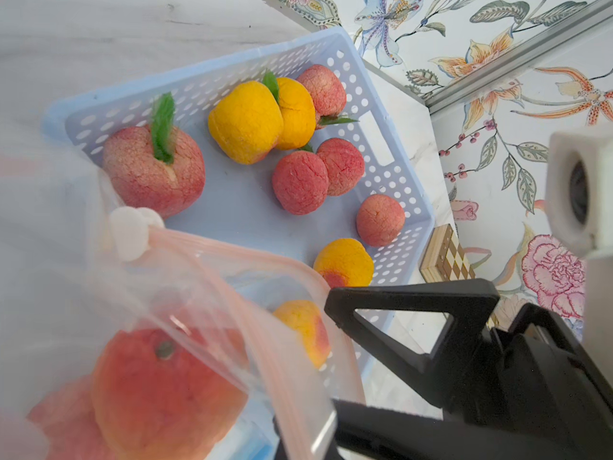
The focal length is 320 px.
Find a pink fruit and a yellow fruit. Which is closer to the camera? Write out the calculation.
Pink fruit: at (299, 176), depth ≈ 30.7 cm
Yellow fruit: at (244, 118), depth ≈ 26.4 cm
Depths: 26.4 < 30.7
Answer: yellow fruit
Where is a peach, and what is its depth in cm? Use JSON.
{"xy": [152, 184], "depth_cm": 20.4}
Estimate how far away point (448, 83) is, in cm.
74.3
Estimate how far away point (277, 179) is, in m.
0.310
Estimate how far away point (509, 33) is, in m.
0.624
